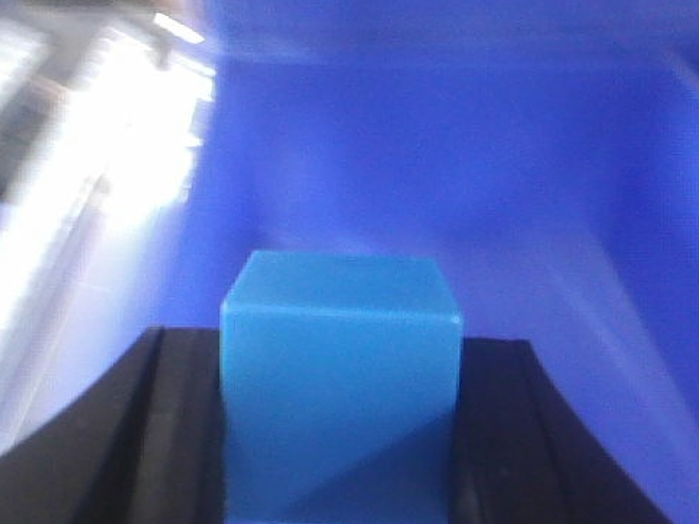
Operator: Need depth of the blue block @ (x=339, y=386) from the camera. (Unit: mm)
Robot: 104 mm
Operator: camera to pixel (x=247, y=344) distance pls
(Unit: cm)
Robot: 10.2 cm
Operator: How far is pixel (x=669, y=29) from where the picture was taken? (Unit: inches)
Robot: 21.1 in
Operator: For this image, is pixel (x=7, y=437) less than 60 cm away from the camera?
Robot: yes
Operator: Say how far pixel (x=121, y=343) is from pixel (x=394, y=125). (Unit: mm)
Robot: 326 mm
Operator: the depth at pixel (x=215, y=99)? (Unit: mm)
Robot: 492 mm
